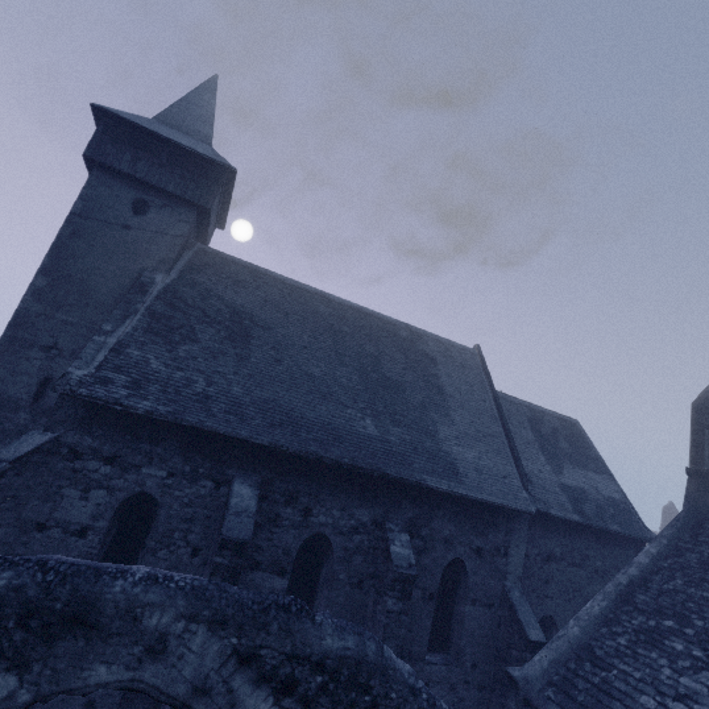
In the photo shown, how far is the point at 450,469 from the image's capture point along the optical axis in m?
12.9

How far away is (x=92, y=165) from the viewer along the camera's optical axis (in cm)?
1318

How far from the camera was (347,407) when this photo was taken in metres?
12.9

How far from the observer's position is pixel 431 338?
17986 millimetres

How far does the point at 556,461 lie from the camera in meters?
16.4

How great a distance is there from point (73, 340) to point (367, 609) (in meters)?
10.8

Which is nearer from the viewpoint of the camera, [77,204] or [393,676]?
[393,676]

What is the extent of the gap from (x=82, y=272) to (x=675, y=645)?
59.5 ft

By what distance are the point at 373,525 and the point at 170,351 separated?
23.7 feet

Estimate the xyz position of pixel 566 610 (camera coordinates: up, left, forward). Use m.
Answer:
(-8.42, -6.98, 13.79)

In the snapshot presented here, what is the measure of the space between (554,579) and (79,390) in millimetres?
14815

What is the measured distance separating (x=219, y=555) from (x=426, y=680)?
694cm

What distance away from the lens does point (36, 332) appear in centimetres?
1180

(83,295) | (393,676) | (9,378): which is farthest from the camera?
(83,295)

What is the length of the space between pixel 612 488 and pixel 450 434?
8.14 metres

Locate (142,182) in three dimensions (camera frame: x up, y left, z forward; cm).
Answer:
(541, 662, 1342)

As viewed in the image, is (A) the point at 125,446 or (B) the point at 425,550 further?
(B) the point at 425,550

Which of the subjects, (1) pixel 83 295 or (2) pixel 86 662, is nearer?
(2) pixel 86 662

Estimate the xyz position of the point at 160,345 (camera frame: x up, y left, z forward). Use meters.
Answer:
(0.23, 5.14, 11.44)

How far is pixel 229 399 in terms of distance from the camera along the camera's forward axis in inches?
441

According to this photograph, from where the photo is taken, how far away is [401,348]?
646 inches

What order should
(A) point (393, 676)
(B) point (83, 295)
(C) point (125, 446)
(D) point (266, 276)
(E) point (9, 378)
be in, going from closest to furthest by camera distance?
1. (A) point (393, 676)
2. (C) point (125, 446)
3. (E) point (9, 378)
4. (B) point (83, 295)
5. (D) point (266, 276)

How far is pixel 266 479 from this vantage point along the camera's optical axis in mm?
10882
